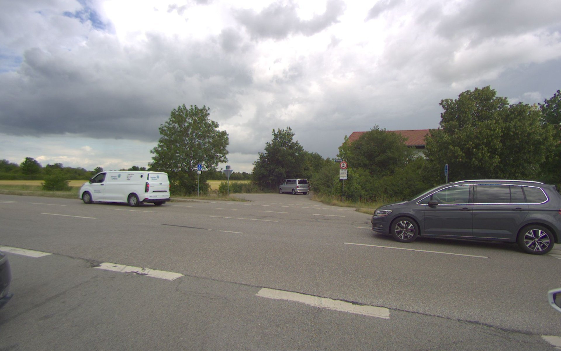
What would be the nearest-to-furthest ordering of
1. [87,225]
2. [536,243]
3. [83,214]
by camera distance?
[536,243]
[87,225]
[83,214]

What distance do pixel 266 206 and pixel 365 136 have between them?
53.5 feet

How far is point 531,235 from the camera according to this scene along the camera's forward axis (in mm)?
6646

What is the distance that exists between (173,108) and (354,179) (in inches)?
709

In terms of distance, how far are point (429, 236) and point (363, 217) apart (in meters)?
4.44

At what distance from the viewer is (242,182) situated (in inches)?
1628

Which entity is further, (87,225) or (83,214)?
(83,214)

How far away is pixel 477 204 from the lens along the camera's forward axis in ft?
23.0

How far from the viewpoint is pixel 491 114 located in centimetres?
1852

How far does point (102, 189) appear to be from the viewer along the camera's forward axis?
1610cm

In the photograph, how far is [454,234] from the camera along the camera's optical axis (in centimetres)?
714

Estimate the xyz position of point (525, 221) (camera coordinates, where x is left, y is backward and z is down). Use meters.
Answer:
(-5.63, -6.66, 0.98)

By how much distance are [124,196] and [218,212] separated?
614 cm

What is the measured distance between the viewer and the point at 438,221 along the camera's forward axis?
7238 millimetres

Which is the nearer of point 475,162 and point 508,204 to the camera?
point 508,204

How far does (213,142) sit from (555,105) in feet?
97.4

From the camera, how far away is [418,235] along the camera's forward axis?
7.38 m

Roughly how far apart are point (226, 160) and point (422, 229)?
2357 centimetres

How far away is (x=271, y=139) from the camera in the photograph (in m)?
41.4

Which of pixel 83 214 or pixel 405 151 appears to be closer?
pixel 83 214

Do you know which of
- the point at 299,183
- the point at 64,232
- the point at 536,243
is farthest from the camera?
the point at 299,183

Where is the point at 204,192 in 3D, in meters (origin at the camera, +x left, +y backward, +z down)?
(7.72, -28.39, 1.42)

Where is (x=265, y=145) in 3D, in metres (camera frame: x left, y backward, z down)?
(2.42, -41.57, -4.49)
